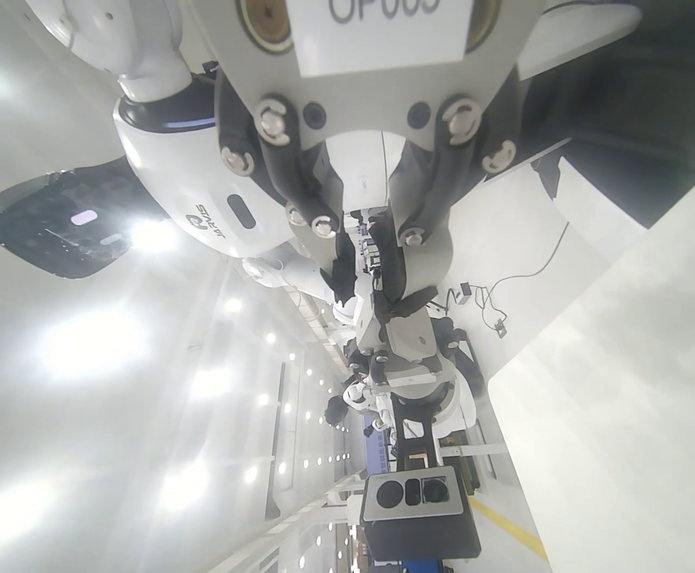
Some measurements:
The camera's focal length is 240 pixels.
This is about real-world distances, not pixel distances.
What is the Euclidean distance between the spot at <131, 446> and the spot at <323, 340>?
~15.7ft.

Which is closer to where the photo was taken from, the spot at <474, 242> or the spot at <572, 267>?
The spot at <572, 267>.

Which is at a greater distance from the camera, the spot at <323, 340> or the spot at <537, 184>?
The spot at <323, 340>.

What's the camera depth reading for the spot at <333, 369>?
~27.4ft.

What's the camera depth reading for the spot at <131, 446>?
~12.5ft.

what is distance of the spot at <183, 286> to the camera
~16.0ft.

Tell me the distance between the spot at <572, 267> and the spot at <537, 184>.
~1.6ft.

